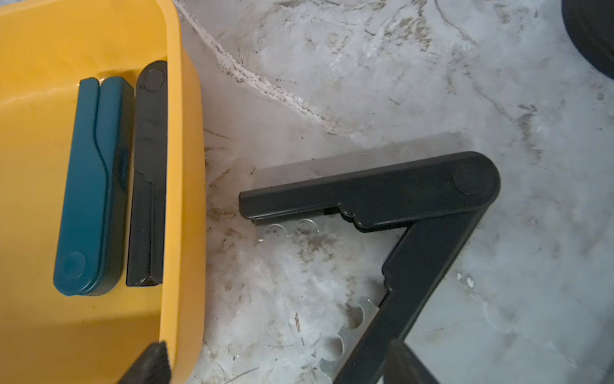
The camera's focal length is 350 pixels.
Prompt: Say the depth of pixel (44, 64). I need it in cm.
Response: 24.8 cm

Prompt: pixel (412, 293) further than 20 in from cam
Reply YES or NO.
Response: NO

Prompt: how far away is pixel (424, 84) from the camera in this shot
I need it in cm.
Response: 23.5 cm

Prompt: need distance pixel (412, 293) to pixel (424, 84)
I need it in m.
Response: 0.127 m

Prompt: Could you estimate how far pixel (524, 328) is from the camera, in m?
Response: 0.197 m

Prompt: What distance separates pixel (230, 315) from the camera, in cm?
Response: 21.6 cm

